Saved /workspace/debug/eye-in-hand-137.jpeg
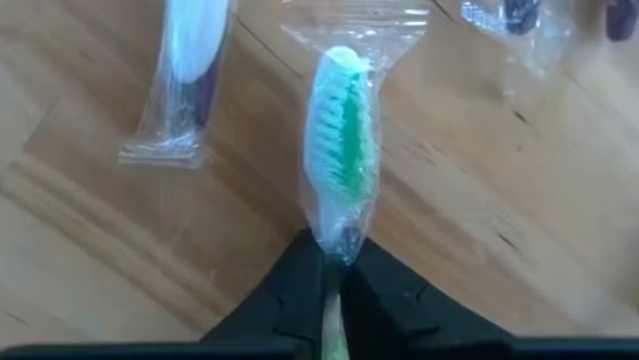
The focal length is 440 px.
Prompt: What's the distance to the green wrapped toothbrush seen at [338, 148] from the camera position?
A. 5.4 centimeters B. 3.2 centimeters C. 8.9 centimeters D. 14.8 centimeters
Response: C. 8.9 centimeters

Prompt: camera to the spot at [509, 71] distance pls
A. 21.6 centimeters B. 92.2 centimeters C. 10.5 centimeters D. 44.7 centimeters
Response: C. 10.5 centimeters

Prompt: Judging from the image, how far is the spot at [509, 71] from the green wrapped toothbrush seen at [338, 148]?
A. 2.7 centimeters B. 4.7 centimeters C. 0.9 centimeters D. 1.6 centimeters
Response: B. 4.7 centimeters

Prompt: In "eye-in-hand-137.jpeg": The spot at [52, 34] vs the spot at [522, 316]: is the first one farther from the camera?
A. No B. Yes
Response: A. No

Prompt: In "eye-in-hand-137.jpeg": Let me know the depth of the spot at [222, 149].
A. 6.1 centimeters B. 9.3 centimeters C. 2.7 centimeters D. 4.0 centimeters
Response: B. 9.3 centimeters

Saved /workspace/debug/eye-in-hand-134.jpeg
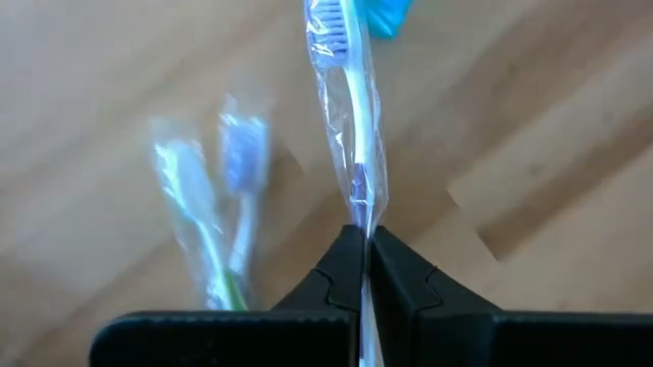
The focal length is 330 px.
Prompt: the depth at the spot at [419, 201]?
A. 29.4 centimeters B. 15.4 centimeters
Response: B. 15.4 centimeters

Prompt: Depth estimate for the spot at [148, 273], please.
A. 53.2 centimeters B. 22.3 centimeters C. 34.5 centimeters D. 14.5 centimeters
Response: D. 14.5 centimeters

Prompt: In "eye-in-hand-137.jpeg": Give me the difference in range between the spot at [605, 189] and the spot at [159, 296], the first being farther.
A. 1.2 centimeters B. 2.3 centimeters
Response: B. 2.3 centimeters

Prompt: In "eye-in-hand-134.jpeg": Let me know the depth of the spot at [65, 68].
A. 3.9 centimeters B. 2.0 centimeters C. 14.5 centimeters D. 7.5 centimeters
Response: C. 14.5 centimeters

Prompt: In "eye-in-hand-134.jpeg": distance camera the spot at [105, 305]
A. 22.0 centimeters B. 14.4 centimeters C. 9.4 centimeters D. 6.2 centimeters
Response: B. 14.4 centimeters

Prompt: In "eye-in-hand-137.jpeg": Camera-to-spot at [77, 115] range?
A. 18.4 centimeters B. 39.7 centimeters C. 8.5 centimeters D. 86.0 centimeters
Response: C. 8.5 centimeters

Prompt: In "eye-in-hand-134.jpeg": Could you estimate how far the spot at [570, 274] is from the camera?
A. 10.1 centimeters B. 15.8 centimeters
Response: B. 15.8 centimeters

